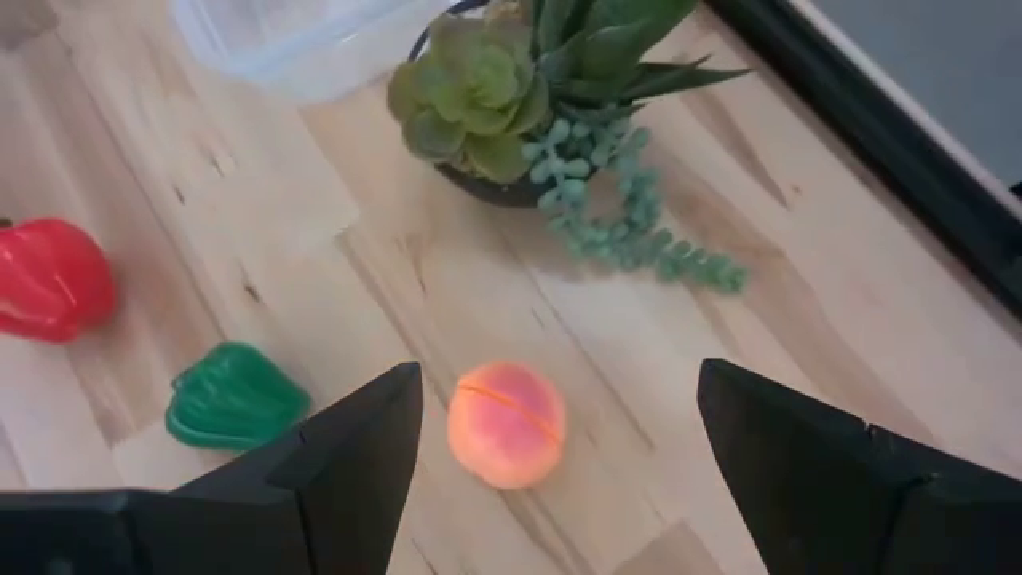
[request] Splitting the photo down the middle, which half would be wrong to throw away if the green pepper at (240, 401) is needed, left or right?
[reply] left
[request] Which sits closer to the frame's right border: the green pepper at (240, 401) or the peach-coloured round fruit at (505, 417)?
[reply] the peach-coloured round fruit
